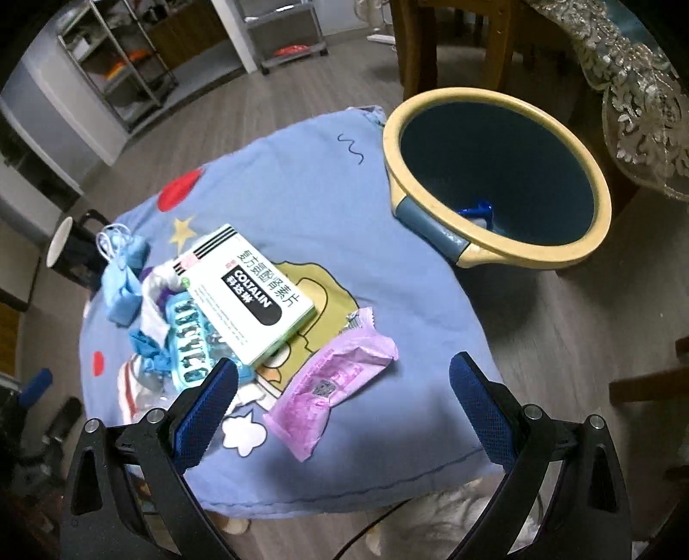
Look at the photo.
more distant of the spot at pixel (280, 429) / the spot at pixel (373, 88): The spot at pixel (373, 88)
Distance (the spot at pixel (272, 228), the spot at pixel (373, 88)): 79 centimeters
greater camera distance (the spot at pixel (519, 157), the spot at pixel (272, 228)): The spot at pixel (519, 157)
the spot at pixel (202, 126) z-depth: 88 centimeters
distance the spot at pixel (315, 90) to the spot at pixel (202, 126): 52 centimeters
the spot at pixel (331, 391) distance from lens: 17 centimeters
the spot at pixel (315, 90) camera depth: 78 centimeters
